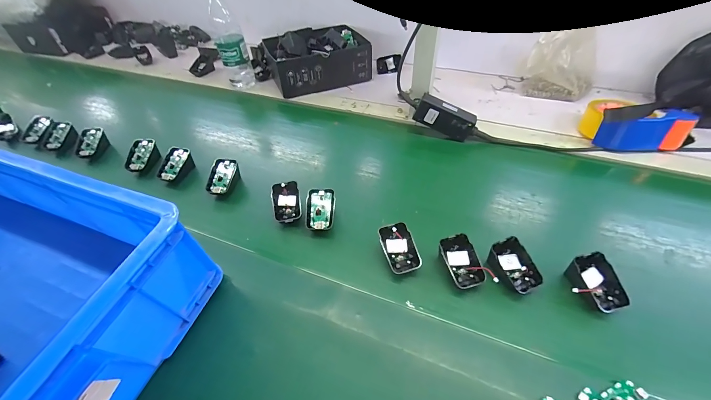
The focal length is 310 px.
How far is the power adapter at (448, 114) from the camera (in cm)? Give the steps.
Endpoints: (417, 105), (473, 131)
True span ≈ 12.0 cm
Span in the image = √((473 - 417)² + (131 - 105)²) = 62 px
Depth = focal length × true span / span in the image = 310 × 12.0 / 62 = 60.0 cm
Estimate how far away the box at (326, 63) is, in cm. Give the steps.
Endpoints: (270, 68), (371, 47)
True span ≈ 27.3 cm
Span in the image = √((371 - 270)² + (68 - 47)²) = 103 px
Depth = focal length × true span / span in the image = 310 × 27.3 / 103 = 82.2 cm
